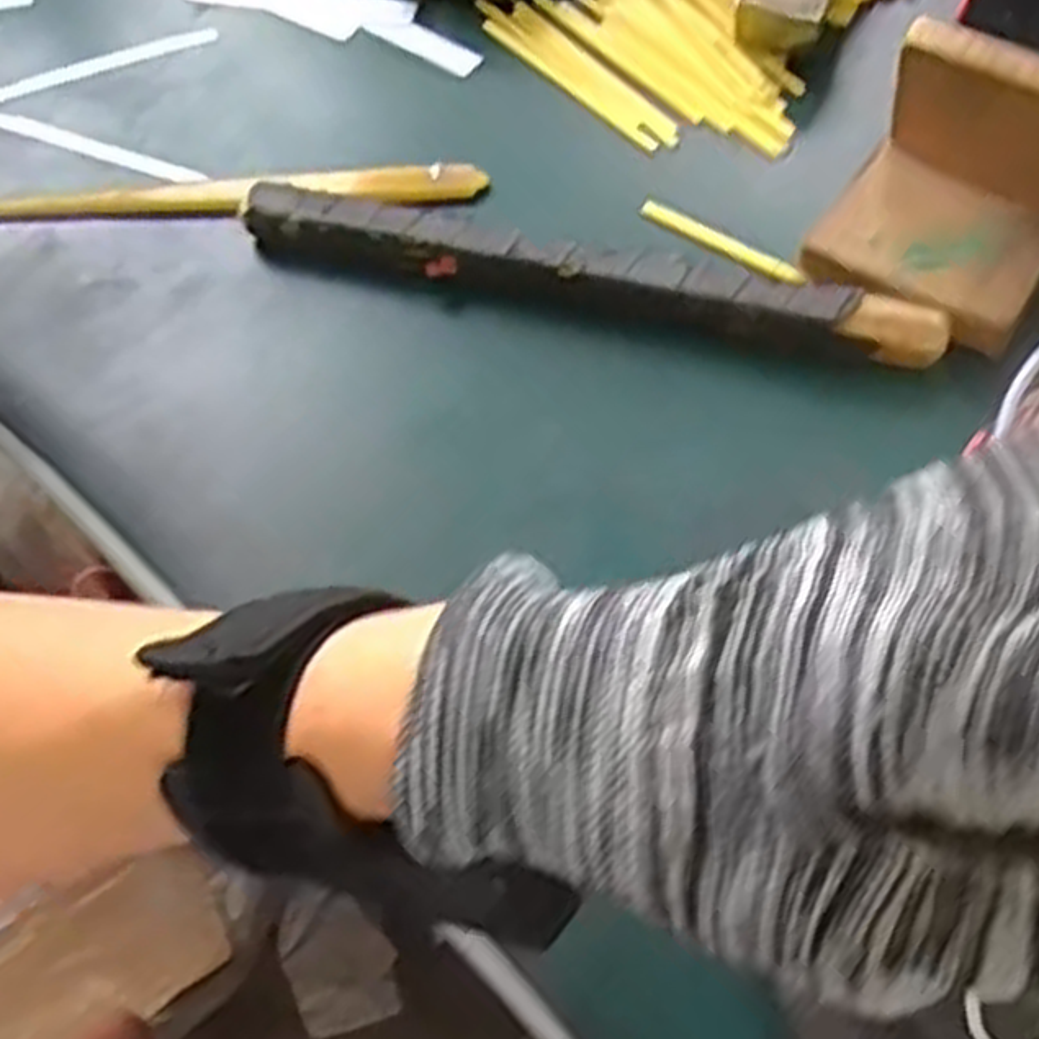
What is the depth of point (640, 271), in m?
0.454
